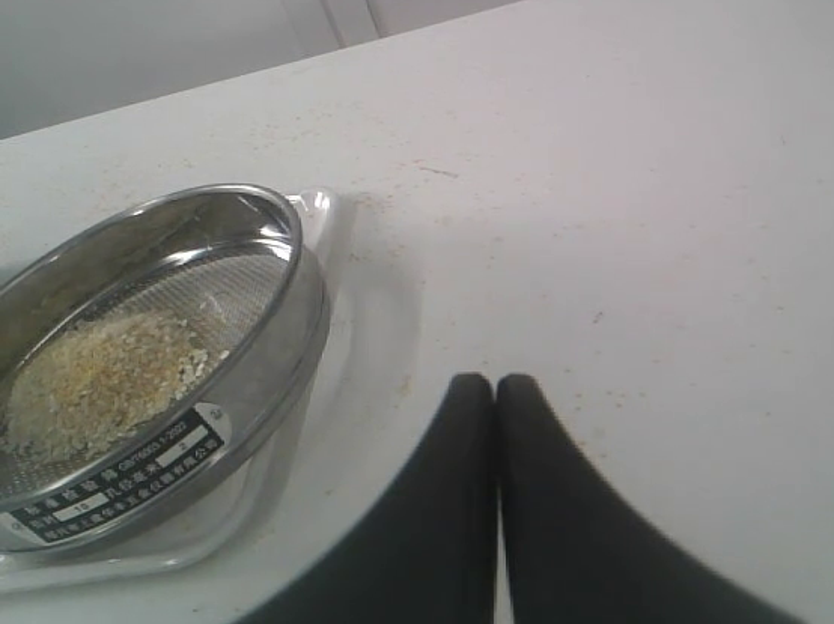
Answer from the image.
The flat white plastic tray at (276, 466) is on the left or the right of the end effector?
[a] left [b] right
a
what's the in-plane offset to the small label at (113, 495) from the tool tip's line
[a] left: 133mm and down: 114mm [b] left: 133mm and up: 114mm [c] right: 133mm and down: 114mm [d] right: 133mm and up: 114mm
a
The round stainless-steel sieve at (282, 334), relative to the gripper: left side or right side?
[a] left [b] right
a
From the tips of the fingers, how far forward along the approach axis is the round stainless-steel sieve at (282, 334)?
[a] 188mm [b] 86mm
a
